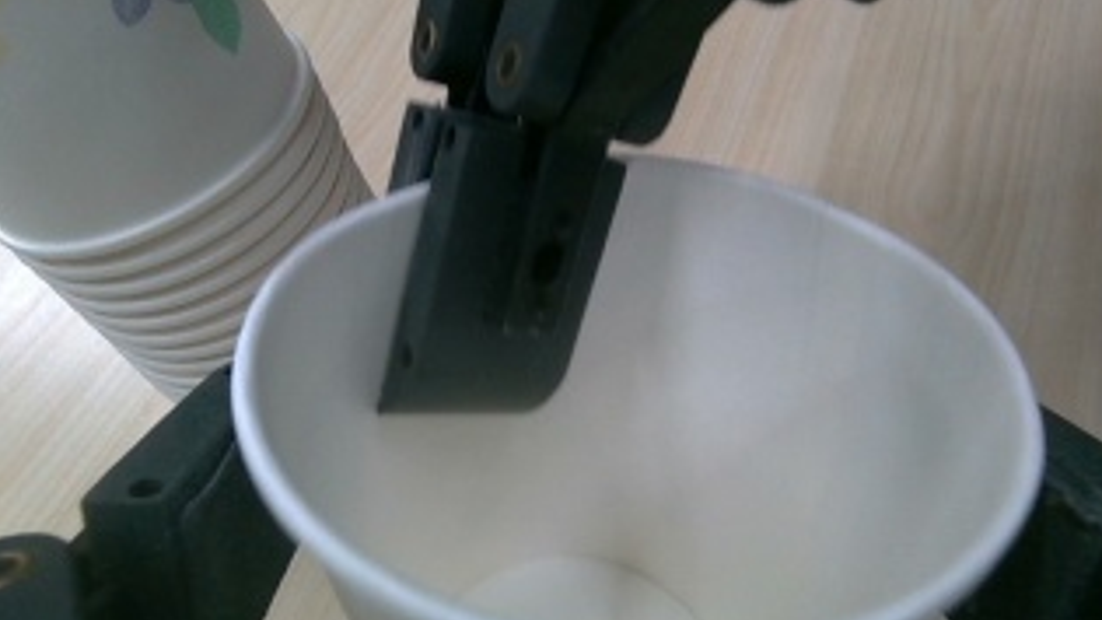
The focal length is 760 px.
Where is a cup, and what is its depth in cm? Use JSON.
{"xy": [746, 446], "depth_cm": 9.9}
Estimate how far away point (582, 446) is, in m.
0.114
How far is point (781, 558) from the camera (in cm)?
9.6
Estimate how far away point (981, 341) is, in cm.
7.0
